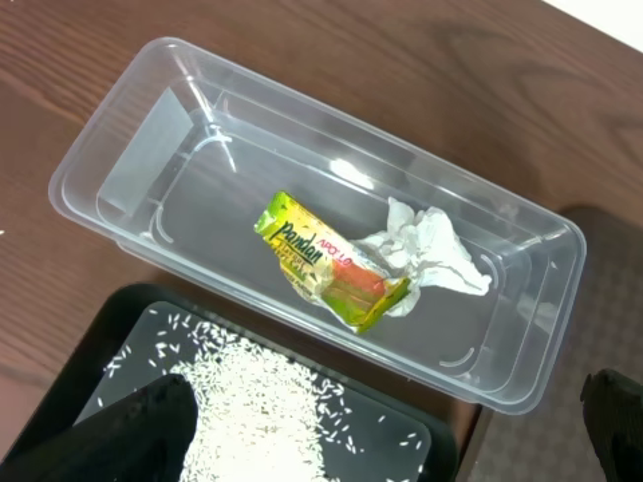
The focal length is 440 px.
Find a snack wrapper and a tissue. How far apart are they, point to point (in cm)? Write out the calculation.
Snack wrapper: at (336, 279), depth ≈ 33.5 cm
Tissue: at (419, 249), depth ≈ 33.9 cm
Offset across the image ≈ 6.8 cm
Depth offset = 33.9 - 33.5 = 0.4 cm
Straight-line distance = √(offset across the image² + depth offset²) = √(6.8² + 0.4²) = 6.8 cm
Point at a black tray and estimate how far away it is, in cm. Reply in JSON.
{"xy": [68, 402], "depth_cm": 30.3}
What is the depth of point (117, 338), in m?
0.325
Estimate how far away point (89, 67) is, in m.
0.385
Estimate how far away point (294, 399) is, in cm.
33.6
